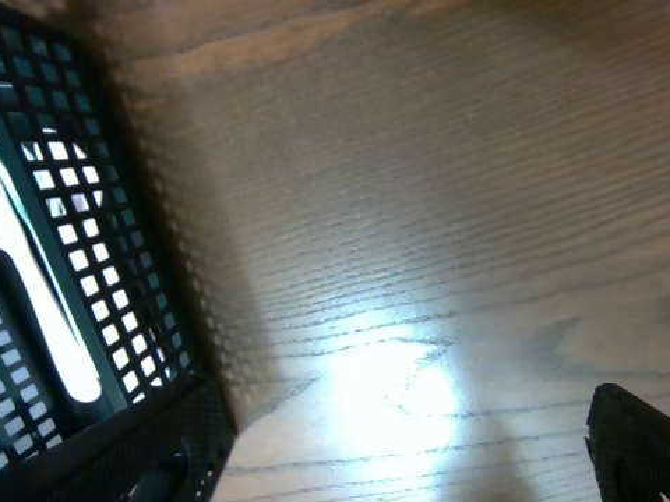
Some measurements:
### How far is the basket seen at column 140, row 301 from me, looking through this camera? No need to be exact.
roughly 23 cm

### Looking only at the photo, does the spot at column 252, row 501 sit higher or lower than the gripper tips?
lower

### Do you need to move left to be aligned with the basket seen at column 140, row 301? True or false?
true

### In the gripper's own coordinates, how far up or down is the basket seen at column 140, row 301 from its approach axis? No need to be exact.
down: 5 cm

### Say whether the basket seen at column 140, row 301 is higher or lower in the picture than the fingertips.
higher

